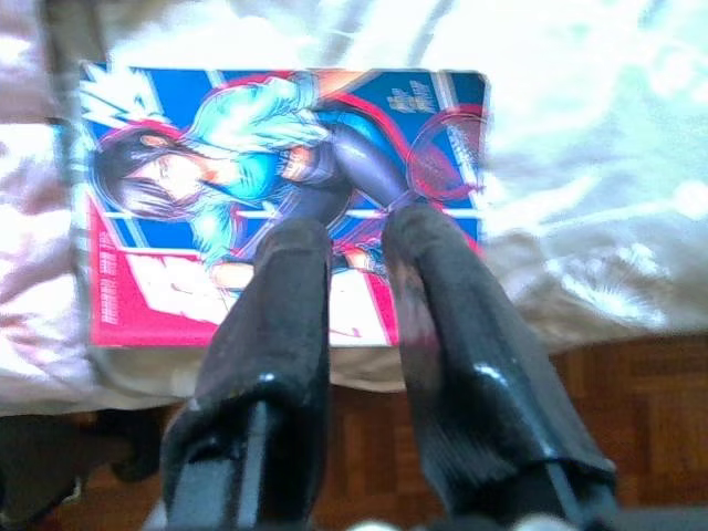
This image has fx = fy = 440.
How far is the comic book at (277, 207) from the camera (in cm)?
24.3
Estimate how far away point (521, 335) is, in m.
0.062
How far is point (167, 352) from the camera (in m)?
0.259
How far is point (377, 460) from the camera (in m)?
0.887
